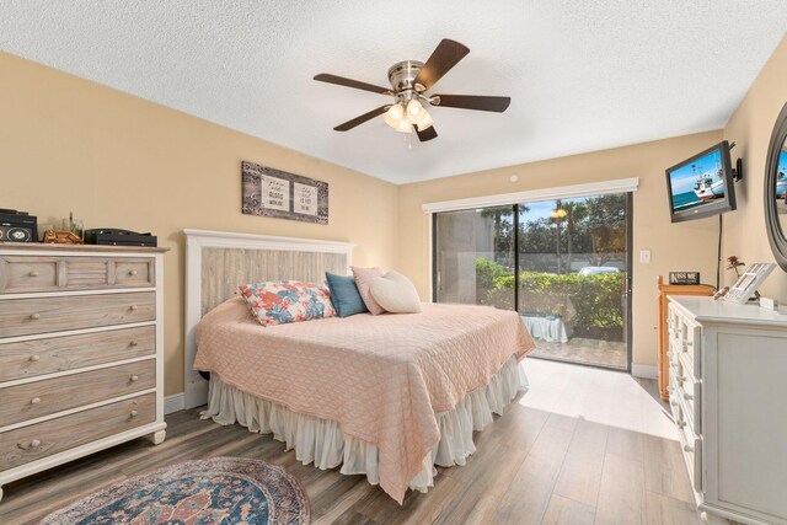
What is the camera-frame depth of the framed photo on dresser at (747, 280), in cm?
194.4
